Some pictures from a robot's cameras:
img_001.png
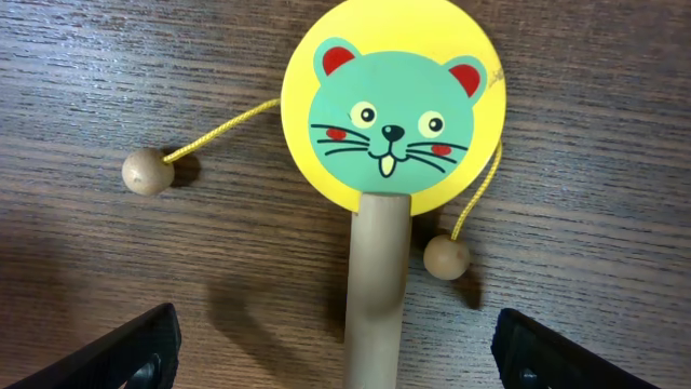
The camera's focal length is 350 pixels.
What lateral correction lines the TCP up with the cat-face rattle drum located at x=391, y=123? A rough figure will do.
11mm right.
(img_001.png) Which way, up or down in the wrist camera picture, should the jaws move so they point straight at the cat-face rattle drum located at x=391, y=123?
Up.
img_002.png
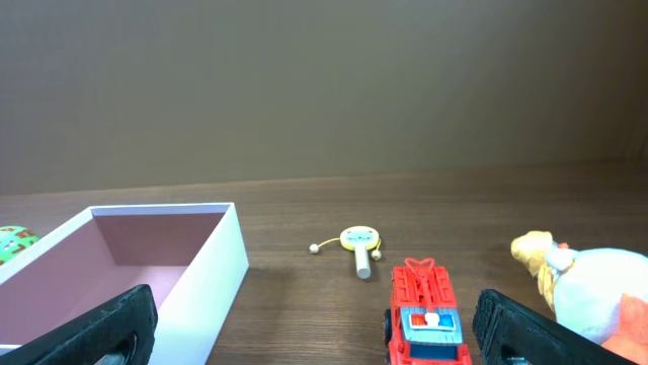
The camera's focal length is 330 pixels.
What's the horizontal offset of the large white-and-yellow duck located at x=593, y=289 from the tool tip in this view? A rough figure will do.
210mm right.
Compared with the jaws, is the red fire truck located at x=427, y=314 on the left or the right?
Right.
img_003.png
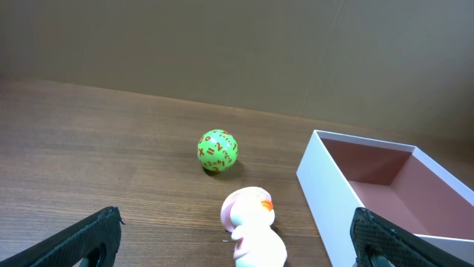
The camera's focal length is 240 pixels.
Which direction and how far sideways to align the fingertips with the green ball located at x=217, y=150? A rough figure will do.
30mm left.
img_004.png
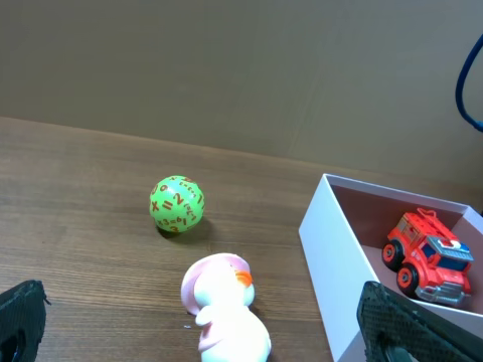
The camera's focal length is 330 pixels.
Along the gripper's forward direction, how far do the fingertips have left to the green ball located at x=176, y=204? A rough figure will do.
About 235mm.
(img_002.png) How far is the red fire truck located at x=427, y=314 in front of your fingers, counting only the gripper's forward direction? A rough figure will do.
About 99mm.
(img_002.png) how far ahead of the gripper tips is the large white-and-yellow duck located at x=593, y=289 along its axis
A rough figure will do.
About 124mm.
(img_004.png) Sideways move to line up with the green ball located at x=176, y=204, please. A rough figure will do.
30mm left.
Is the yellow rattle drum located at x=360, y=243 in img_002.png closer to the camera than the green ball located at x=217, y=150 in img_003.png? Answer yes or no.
No.
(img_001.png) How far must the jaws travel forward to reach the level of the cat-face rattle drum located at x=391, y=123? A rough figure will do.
About 7mm.
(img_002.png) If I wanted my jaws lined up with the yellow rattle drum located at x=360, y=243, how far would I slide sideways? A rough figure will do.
48mm right.
